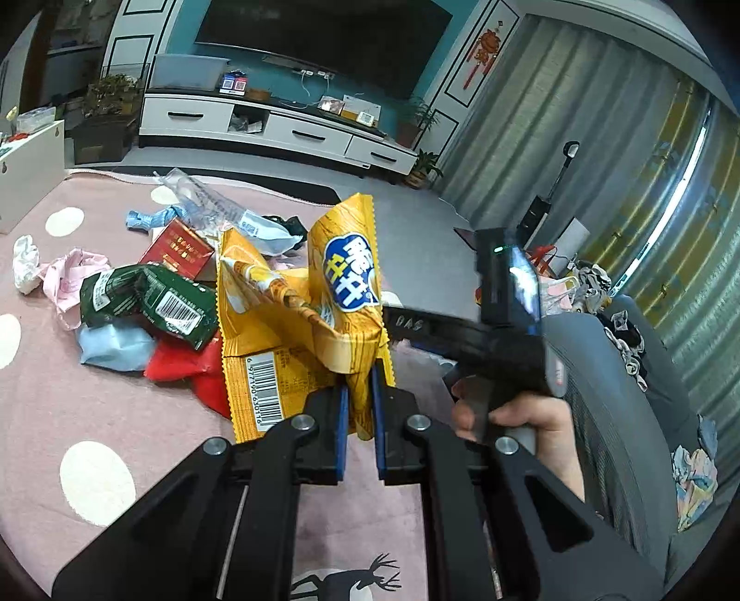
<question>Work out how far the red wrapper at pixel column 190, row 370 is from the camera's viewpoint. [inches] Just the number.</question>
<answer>7.2</answer>
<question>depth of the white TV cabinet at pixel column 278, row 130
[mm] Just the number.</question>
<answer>1556</answer>
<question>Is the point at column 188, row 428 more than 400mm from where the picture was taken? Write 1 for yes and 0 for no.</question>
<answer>0</answer>
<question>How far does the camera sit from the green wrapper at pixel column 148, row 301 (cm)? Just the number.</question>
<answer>15.8</answer>
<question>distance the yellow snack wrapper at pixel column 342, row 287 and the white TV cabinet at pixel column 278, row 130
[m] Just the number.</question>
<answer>1.888</answer>
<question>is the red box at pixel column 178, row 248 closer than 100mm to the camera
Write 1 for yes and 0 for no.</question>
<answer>0</answer>
